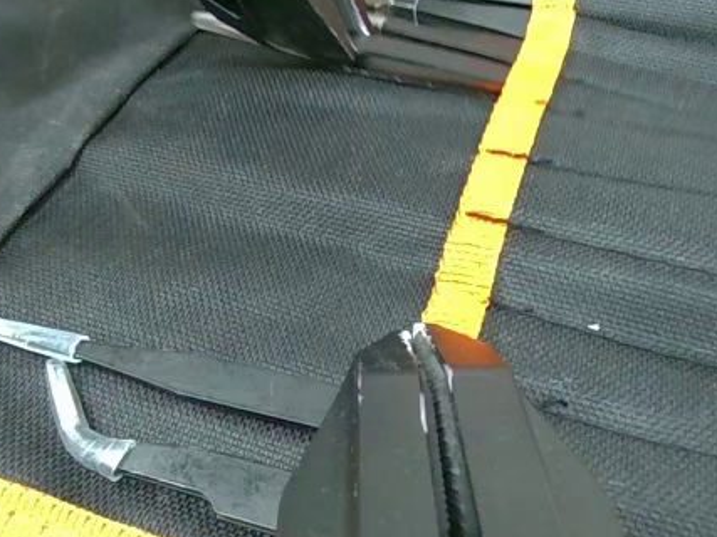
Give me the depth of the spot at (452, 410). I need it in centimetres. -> 7.1 cm
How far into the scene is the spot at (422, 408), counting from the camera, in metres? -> 0.072 m
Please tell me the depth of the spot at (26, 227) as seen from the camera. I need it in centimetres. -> 13.3 cm
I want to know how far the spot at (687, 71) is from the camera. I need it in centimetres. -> 15.1 cm
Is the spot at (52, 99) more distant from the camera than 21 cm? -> nope
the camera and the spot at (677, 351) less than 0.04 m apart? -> nope
